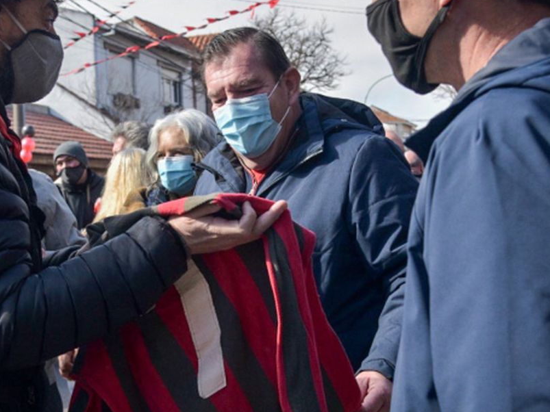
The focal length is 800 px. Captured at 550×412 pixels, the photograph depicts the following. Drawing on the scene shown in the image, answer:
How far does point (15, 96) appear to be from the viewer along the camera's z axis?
2.12m

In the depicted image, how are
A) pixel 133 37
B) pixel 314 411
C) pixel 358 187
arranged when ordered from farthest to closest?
pixel 133 37 → pixel 358 187 → pixel 314 411

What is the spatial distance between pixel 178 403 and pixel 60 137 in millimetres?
21779

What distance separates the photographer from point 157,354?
201 centimetres

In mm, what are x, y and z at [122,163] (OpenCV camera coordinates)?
(-863, -239, 4457)

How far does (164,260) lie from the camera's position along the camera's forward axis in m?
1.77

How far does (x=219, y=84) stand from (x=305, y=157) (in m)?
0.51

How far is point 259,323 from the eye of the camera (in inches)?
79.1

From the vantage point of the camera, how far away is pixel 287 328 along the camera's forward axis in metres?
1.92

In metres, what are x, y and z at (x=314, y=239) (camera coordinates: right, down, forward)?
(0.10, 0.09, 2.09)

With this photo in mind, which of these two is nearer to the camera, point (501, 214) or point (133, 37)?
point (501, 214)

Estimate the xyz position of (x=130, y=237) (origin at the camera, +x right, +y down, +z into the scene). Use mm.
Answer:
(-326, 72, 1773)

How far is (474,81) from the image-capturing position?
4.20ft

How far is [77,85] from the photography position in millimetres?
28832

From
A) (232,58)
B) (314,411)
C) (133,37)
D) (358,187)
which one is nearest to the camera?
(314,411)

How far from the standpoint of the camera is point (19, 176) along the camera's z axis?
189cm

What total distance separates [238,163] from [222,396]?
1.23 m

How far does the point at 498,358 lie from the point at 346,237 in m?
1.34

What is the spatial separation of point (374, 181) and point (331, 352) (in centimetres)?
63

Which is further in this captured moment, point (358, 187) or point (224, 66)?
point (224, 66)

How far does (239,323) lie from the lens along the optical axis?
202 cm

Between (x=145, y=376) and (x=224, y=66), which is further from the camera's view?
(x=224, y=66)

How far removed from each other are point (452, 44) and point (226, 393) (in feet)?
3.37
